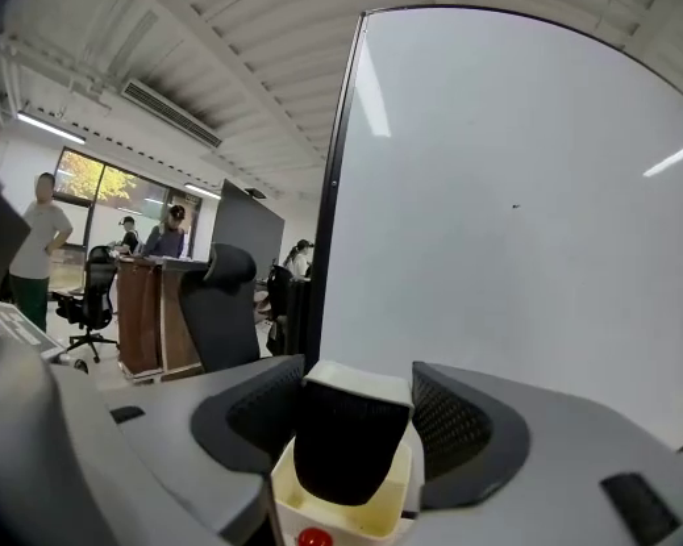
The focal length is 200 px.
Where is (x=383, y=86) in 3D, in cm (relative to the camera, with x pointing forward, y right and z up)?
(20.2, 5.4, 25.6)

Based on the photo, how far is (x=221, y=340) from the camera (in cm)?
72.2

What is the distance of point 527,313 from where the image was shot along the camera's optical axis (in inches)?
5.72

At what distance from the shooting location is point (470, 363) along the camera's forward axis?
0.540 ft

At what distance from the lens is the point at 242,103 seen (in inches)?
62.38

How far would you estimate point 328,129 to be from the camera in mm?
1958

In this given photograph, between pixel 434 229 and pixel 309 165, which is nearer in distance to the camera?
pixel 434 229

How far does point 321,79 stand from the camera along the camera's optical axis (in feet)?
4.345

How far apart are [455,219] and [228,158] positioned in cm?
349.0

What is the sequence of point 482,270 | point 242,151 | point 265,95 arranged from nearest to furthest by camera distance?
point 482,270
point 265,95
point 242,151

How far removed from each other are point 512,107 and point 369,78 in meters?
0.202

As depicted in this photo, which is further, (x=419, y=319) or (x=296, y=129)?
(x=296, y=129)

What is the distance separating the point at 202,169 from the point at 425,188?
3.895m

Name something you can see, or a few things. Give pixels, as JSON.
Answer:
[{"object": "eraser", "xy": [350, 437]}]

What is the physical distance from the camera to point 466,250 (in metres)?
0.169

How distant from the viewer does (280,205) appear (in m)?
3.499

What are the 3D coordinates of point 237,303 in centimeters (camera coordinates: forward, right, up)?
(84.7, -46.4, -14.0)

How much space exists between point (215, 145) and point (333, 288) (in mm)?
2751
